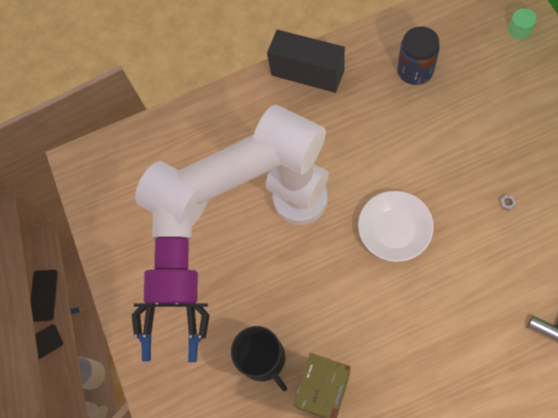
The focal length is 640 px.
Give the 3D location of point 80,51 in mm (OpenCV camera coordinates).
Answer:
(-781, -621, 2529)

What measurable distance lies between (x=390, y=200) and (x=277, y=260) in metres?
0.25

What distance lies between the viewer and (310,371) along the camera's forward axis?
1027 millimetres

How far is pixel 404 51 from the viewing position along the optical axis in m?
1.27

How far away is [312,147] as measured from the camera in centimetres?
99.9

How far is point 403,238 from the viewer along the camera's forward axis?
1241 millimetres

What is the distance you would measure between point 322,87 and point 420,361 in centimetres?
59.4

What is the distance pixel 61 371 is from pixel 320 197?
3.361ft

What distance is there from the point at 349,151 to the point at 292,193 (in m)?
0.22

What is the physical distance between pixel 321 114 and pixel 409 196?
0.859 ft

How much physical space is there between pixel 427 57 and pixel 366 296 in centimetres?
48.2

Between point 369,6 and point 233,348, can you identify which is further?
point 369,6

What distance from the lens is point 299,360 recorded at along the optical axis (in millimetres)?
1186

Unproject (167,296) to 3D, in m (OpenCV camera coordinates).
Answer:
(-0.171, 0.134, 0.983)

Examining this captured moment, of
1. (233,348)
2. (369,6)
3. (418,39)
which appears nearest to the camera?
(233,348)

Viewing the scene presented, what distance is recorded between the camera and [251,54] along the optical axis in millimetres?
2449

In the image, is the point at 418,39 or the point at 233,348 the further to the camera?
the point at 418,39

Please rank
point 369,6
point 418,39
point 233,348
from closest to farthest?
point 233,348 < point 418,39 < point 369,6

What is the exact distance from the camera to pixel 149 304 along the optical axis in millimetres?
1024

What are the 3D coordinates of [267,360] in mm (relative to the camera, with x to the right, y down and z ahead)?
(-21, 280, 1188)

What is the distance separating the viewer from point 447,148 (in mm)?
1300

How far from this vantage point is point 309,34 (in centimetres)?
245.4
